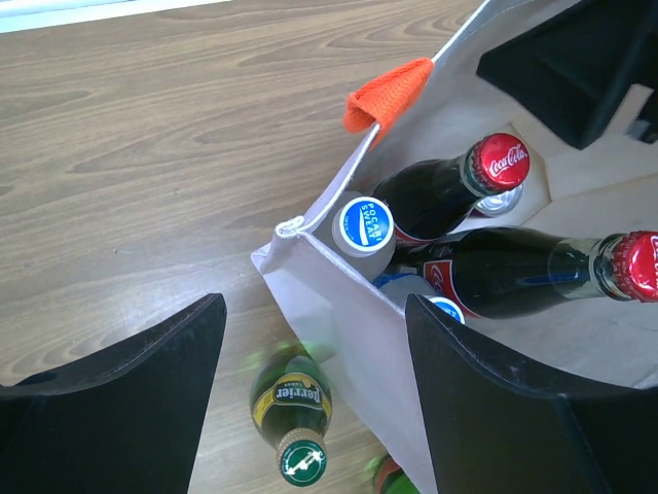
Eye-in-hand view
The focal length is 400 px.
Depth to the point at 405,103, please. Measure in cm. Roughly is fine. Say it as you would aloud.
seventeen centimetres

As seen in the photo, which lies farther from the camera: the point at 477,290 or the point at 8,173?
the point at 8,173

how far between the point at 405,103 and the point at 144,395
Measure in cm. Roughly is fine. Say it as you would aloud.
fourteen centimetres

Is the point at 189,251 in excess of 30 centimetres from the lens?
yes

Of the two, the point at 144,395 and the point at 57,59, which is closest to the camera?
the point at 144,395

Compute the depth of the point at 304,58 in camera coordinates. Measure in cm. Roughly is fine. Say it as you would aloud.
forty-three centimetres

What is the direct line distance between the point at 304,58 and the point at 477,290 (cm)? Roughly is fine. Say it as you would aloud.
thirty-two centimetres

